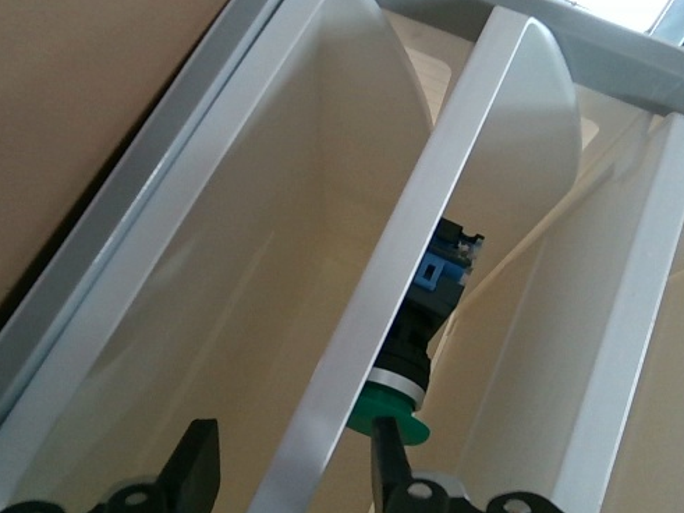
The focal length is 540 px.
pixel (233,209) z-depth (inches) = 7.4
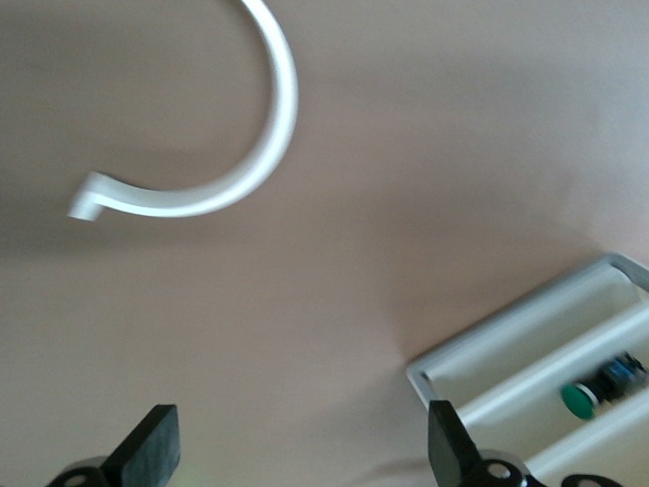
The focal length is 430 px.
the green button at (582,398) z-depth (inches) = 16.7
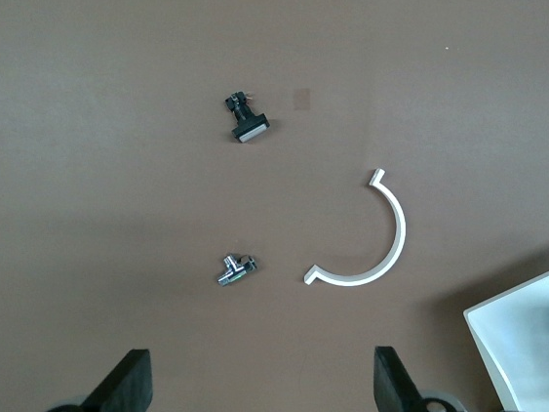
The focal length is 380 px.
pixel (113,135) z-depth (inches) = 21.6
